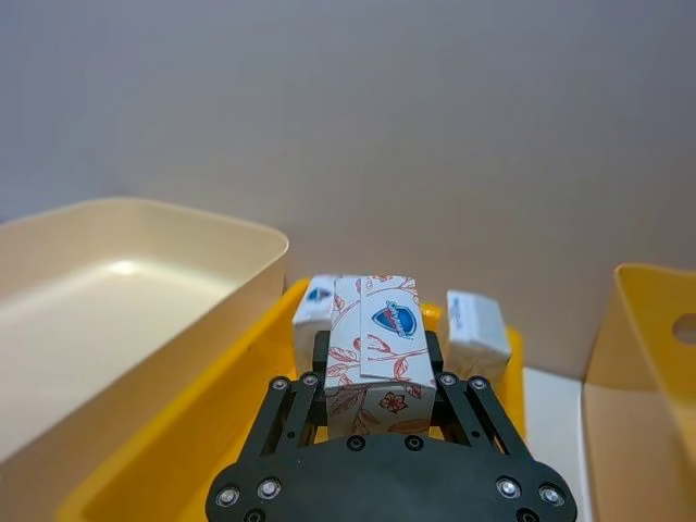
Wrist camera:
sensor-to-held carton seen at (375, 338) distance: 150 mm
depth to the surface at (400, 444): 119 mm
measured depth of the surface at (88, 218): 461 mm
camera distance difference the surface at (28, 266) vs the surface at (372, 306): 250 mm
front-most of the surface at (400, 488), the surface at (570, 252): the surface at (400, 488)
